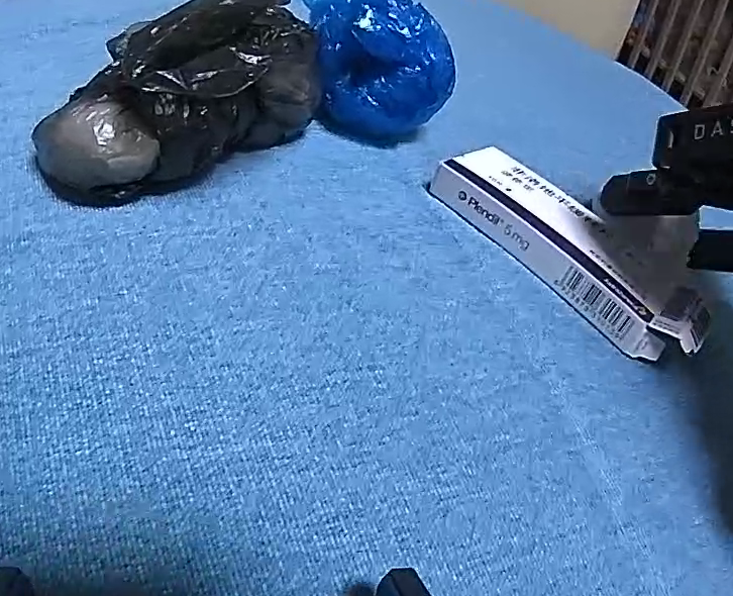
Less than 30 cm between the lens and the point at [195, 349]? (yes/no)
Yes.

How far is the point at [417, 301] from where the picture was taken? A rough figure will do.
About 20 cm.

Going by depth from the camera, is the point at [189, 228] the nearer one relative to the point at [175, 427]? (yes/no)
No.

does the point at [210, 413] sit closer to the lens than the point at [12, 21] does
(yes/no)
Yes.

